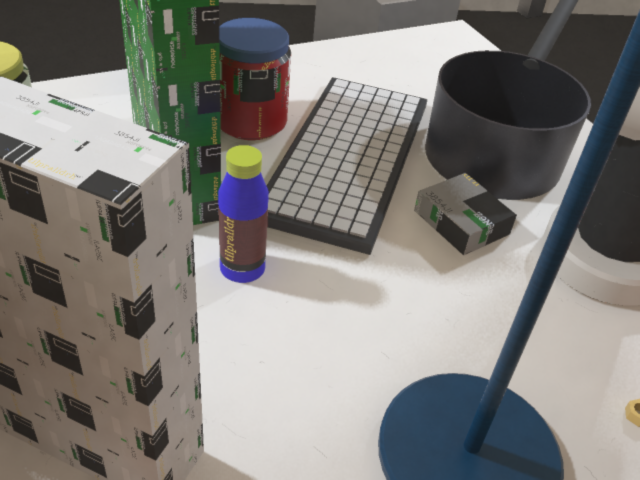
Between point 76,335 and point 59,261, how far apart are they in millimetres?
58

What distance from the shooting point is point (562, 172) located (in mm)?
822

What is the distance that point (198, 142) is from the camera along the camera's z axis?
65.8 centimetres

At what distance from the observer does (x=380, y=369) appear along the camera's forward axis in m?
0.610

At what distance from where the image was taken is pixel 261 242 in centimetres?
64.8

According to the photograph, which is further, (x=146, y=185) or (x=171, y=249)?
(x=171, y=249)

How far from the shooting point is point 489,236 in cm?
73.0

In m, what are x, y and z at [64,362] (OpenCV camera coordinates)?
(-0.152, 0.073, 0.425)

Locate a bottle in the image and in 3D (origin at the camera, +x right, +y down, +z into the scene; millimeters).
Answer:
(243, 216), at (-66, -20, 615)

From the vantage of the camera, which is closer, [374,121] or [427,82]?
[374,121]

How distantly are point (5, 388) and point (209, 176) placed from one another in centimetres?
28.2

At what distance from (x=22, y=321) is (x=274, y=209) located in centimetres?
34.5

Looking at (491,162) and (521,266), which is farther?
(491,162)

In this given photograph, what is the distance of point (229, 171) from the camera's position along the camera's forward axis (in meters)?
0.597

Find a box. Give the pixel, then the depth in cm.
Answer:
[464, 213], 72.9 cm

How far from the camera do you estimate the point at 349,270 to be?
0.695 metres

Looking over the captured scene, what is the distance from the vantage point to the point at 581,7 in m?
3.455

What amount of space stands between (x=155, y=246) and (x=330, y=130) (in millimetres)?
514

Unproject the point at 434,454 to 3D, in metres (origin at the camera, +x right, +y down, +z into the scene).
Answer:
(0.086, 0.162, 0.538)
